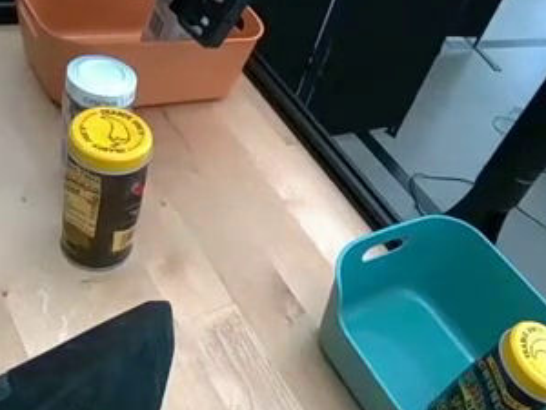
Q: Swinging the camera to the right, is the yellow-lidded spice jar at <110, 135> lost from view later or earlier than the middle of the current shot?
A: earlier
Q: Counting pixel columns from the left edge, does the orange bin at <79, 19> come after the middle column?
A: no
